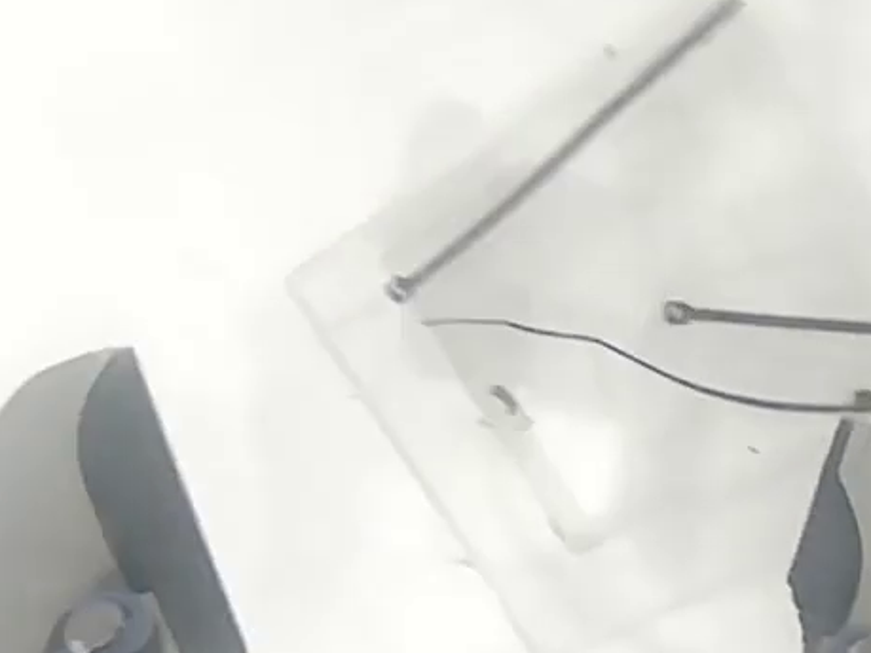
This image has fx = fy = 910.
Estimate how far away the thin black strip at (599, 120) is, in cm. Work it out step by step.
Real size ≈ 9.4 cm
Endpoints: (391, 297), (740, 1)
Size in the image = √((740 − 391)² + (297 − 1)²) = 458 px
Depth = focal length × real size ÷ size in the image = 910 × 9.4 ÷ 458 = 18.7 cm
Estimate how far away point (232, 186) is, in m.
0.206
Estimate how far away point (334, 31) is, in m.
0.191
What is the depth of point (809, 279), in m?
0.188
